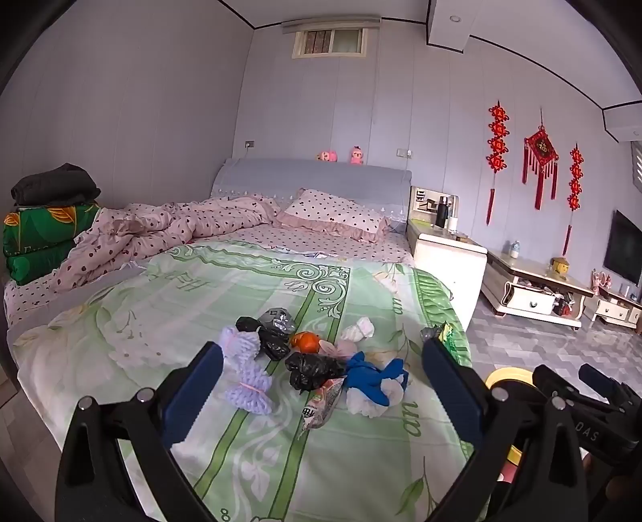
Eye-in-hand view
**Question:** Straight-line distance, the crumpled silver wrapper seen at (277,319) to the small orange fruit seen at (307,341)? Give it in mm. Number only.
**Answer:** 83

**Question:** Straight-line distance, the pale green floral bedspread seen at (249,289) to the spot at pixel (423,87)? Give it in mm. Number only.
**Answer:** 2636

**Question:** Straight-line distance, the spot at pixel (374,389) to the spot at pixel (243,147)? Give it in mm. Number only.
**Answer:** 2968

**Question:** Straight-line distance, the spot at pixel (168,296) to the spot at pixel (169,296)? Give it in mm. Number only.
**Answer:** 4

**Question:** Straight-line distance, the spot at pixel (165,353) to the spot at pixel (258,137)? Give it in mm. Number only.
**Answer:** 2757

